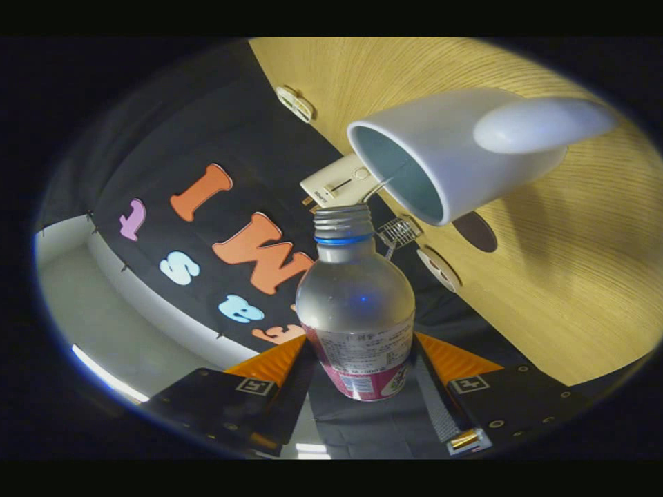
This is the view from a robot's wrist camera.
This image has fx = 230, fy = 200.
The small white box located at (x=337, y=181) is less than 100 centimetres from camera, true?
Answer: Yes
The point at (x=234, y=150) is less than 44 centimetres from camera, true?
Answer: No
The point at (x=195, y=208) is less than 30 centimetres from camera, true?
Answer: No
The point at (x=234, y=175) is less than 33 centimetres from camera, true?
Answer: No
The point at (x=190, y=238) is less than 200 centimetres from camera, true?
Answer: Yes
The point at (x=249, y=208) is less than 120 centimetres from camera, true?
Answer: Yes
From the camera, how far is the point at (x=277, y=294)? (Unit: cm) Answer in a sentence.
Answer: The point at (x=277, y=294) sits about 107.0 centimetres away.
